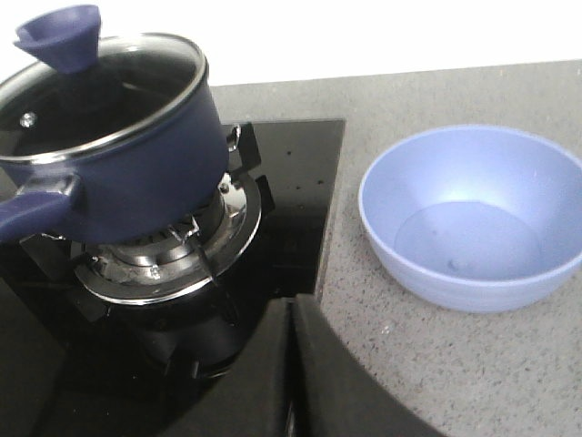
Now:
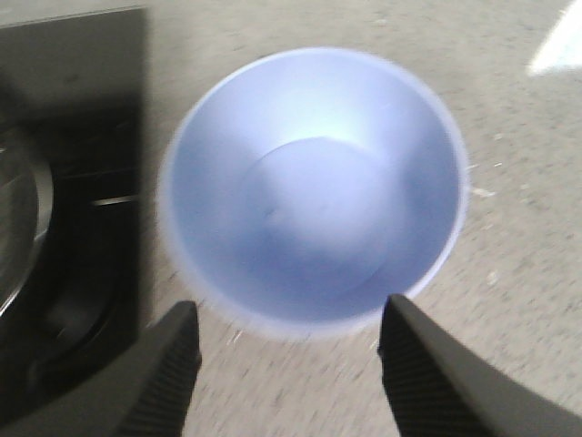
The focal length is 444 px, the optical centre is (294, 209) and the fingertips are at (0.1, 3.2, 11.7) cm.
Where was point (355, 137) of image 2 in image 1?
[504, 201]
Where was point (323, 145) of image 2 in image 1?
[476, 206]
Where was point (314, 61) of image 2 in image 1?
[476, 137]
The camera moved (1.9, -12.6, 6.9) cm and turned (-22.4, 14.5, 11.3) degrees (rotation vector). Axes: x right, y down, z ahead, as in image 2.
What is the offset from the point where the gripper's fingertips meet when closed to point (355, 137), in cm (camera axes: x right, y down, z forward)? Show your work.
In image 1: (504, 201)
Lens distortion: small
With the camera's turn undone = (504, 201) rotated by (22.4, -14.5, -11.3) degrees = (369, -7)
Parallax in y = -7 − 137 = -144 px
Pixels from centre = -7 − 209 = -216 px
Depth = (focal length × move down − pixels from centre × move ahead) ÷ parallax = (444 × (-12.6) − (-216) × 6.9) ÷ (-144) = (-5594.4 − (-1490.4)) ÷ (-144) = -4104 ÷ (-144) = 28.5 cm
Right of the camera = (x − centre x) × depth ÷ focal length = (355 − 294) × 28.5 ÷ 444 = 3.9 cm
Down from the camera = (y − centre y) × depth ÷ focal length = (137 − 209) × 28.5 ÷ 444 = -4.6 cm
From the fingertips = (right, down, depth) − fingertips = (3.9, -4.6, 28.5) − (0.1, 3.2, 11.7) = (3.8, -7.8, 16.8) cm
Would the fingertips close on that exact spot? no
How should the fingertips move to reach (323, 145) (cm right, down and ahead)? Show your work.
In image 1: (476, 206)
Lens distortion: small
With the camera's turn undone = (476, 206) rotated by (22.4, -14.5, -11.3) degrees = (343, 3)
Parallax in y = 3 − 145 = -142 px
Pixels from centre = 3 − 209 = -206 px
Depth = (focal length × move down − pixels from centre × move ahead) ÷ parallax = (444 × (-12.6) − (-206) × 6.9) ÷ (-142) = (-5594.4 − (-1421.4)) ÷ (-142) = -4173 ÷ (-142) = 29.4 cm
Right of the camera = (x − centre x) × depth ÷ focal length = (323 − 294) × 29.4 ÷ 444 = 1.9 cm
Down from the camera = (y − centre y) × depth ÷ focal length = (145 − 209) × 29.4 ÷ 444 = -4.2 cm
From the fingertips = (right, down, depth) − fingertips = (1.9, -4.2, 29.4) − (0.1, 3.2, 11.7) = (1.8, -7.4, 17.7) cm
Would the fingertips close on that exact spot? no
